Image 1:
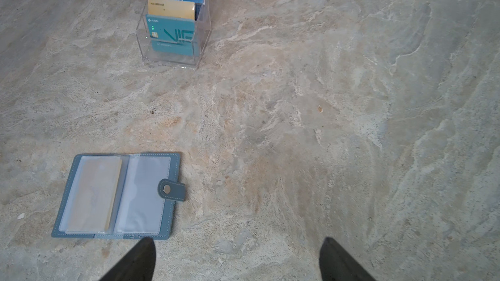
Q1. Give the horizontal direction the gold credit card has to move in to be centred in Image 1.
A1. right

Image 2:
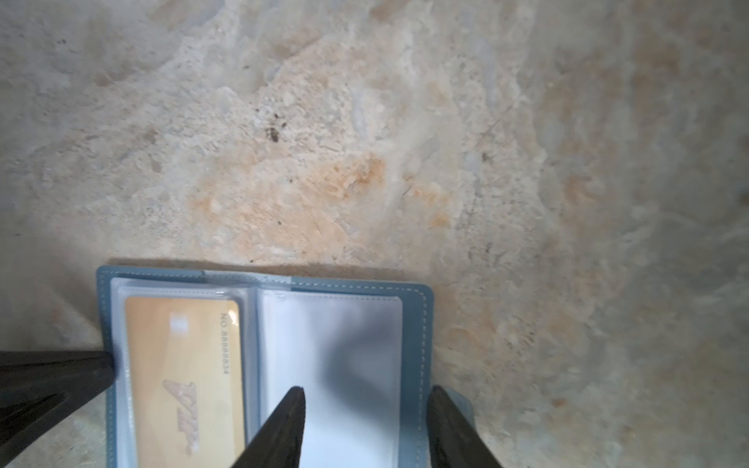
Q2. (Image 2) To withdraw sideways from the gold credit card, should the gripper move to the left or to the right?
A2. right

